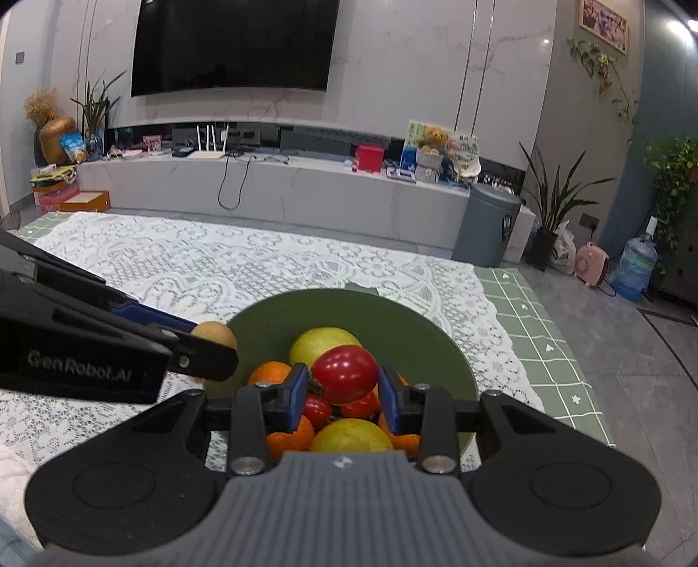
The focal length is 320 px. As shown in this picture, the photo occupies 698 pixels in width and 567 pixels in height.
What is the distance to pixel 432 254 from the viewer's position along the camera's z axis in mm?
1582

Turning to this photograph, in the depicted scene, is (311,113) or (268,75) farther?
(311,113)

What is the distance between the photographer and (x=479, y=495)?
0.147 feet

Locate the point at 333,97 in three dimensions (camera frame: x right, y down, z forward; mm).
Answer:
(-55, -1041, 1511)

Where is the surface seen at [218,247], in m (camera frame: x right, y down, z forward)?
(-0.208, -0.077, 0.514)

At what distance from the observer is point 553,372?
0.35 m

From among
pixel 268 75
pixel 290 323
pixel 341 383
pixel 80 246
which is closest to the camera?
pixel 341 383

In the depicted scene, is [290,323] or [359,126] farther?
[359,126]

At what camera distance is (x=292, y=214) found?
1619mm

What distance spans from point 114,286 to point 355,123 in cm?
155.6

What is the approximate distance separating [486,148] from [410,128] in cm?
45.1

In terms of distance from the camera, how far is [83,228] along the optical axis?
0.53 meters

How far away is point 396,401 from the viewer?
103mm

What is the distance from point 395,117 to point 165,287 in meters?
1.57

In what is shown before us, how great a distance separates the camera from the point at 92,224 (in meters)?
0.54

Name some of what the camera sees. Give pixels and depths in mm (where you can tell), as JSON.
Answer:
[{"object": "brown fruit", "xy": [214, 333]}, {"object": "red tomato", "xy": [345, 372], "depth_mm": 141}]

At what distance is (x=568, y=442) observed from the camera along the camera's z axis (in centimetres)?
5.4

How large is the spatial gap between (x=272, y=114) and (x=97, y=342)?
6.035ft
